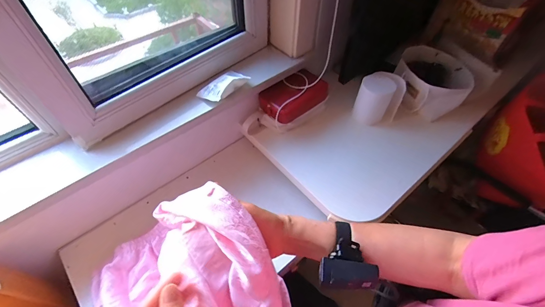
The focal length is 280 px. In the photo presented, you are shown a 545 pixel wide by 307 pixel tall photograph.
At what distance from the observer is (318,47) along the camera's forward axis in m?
0.94

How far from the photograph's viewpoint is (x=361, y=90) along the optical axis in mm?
803

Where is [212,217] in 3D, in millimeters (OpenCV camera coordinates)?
(-72, 76, 330)

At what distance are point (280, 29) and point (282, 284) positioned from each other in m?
0.68

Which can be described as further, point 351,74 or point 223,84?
point 351,74

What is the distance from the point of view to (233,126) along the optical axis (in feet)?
2.77

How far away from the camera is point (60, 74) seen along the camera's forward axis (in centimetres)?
49.7

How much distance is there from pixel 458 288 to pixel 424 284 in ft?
0.12

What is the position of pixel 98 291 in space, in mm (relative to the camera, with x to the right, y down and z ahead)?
(-382, 302, 607)

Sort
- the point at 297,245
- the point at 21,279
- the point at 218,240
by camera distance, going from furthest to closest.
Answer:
the point at 21,279 > the point at 297,245 > the point at 218,240

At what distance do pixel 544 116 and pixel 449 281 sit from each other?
0.76 meters

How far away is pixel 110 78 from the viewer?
2.233 ft

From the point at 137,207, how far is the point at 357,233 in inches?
24.31

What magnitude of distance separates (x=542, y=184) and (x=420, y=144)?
31.8 cm

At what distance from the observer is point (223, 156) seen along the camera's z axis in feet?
2.80

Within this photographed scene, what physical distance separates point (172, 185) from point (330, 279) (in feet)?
1.92

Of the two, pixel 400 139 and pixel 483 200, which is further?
pixel 483 200

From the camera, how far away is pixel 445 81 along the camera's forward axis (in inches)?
35.04

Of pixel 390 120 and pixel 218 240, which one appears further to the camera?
pixel 390 120

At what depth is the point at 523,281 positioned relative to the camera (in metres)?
0.25

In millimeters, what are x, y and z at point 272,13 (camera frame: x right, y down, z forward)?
(-1, -397, 785)

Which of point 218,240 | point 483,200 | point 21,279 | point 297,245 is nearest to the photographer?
point 218,240

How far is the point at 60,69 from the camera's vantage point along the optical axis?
492 mm
